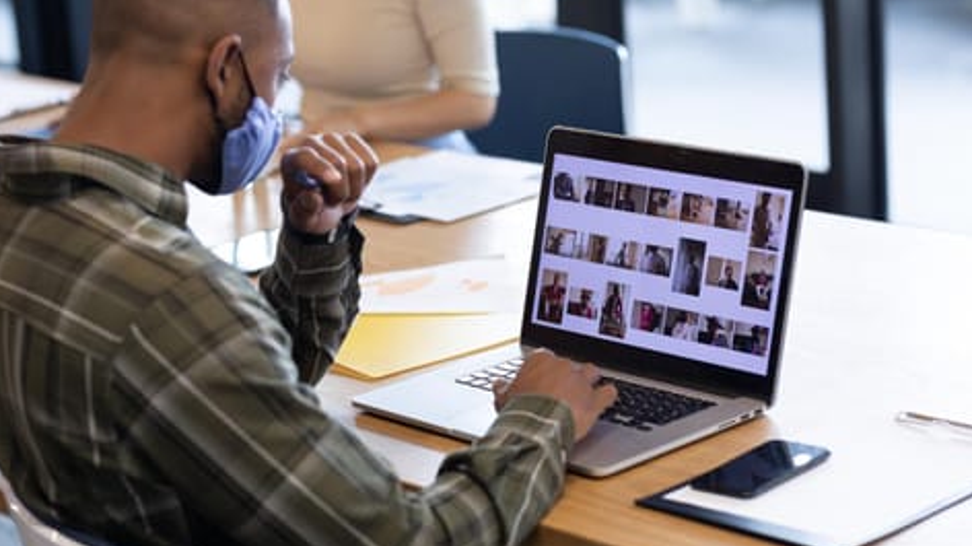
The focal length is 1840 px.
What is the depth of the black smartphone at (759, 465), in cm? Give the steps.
Opposite edges: (689, 484), (830, 453)
Actual size across the line of sight ~ 13.0 cm
Size in pixels = sqrt((830 - 689)**2 + (484 - 453)**2) = 144 px
Distance = focal length * actual size / size in pixels = 1840 * 13.0 / 144 = 166.1 cm
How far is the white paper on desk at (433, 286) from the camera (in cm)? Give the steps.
Opposite edges: (361, 286), (525, 284)
Actual size across the line of sight ~ 20.0 cm
Size in pixels = sqrt((525 - 361)**2 + (286 - 284)**2) = 164 px
Distance = focal length * actual size / size in pixels = 1840 * 20.0 / 164 = 224.4 cm
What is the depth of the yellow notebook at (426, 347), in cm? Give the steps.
Opposite edges: (345, 339), (517, 339)
Actual size across the line of sight ~ 19.2 cm
Size in pixels = 517 - 345 = 172 px
Distance = focal length * actual size / size in pixels = 1840 * 19.2 / 172 = 205.4 cm
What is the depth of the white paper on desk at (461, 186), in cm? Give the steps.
Opposite edges: (368, 186), (540, 186)
Actual size across the line of sight ~ 25.0 cm
Size in pixels = 540 - 368 = 172 px
Distance = focal length * actual size / size in pixels = 1840 * 25.0 / 172 = 267.4 cm
